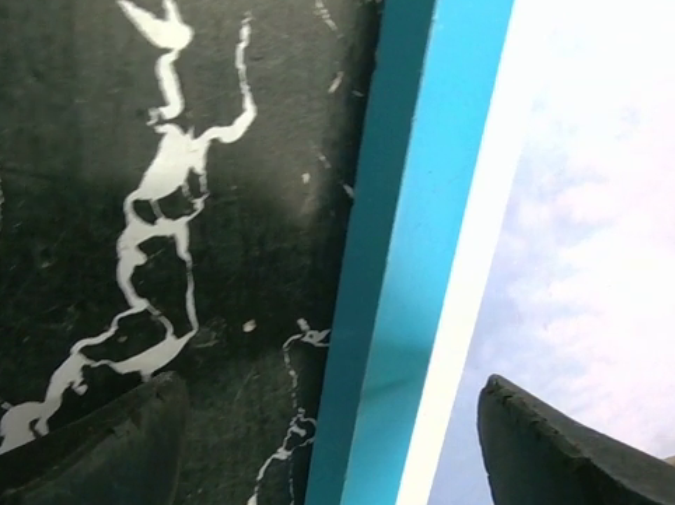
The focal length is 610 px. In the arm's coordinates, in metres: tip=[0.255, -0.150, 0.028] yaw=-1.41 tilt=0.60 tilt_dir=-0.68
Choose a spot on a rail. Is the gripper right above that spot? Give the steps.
Rail: at (387, 332)
Spot straight below the gripper: (301, 348)
Gap right in the picture ≈ 0.015 m
Gap up in the picture ≈ 0.011 m
Picture right, in the arm's axes = (cos(yaw), sin(yaw)) = (cos(-1.41), sin(-1.41)) = (0.160, -0.987)
Picture up, in the arm's axes = (-sin(yaw), cos(yaw)) = (0.987, 0.160)
Move = gap right · picture right + gap up · picture up = 0.015 · (0.160, -0.987) + 0.011 · (0.987, 0.160) = (0.013, -0.013) m
Target = tip + move = (0.255, -0.150) + (0.013, -0.013) = (0.268, -0.163) m
Length of the move = √(0.013² + (-0.013)²) = 0.018 m
Lined up (within 0.02 m)? 0.018 < 0.02, so yes
